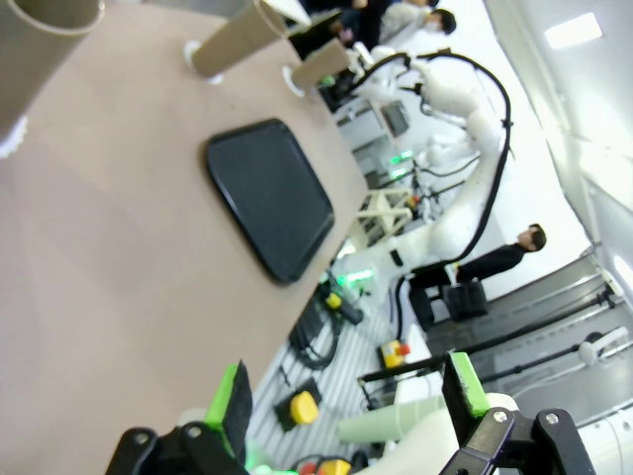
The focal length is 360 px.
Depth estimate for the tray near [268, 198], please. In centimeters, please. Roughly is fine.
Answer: 62 centimeters
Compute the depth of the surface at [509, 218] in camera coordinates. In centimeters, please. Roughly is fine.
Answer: 358 centimeters
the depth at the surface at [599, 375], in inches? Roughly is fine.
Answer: 96 inches
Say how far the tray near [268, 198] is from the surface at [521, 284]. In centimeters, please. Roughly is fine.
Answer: 414 centimeters
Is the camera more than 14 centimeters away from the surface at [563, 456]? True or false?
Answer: false
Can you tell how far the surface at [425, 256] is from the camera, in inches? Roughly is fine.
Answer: 41 inches
